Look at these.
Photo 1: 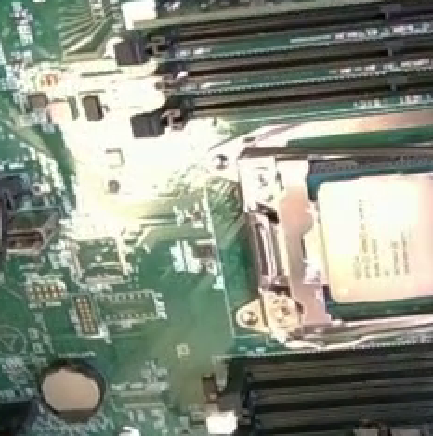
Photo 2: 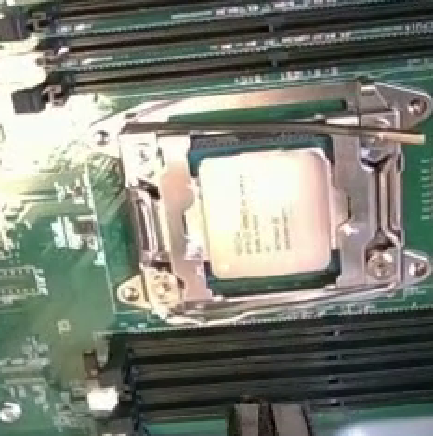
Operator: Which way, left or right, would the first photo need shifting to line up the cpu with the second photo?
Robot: left
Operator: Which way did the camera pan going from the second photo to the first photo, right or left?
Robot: left
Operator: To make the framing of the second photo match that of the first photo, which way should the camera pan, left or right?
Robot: left
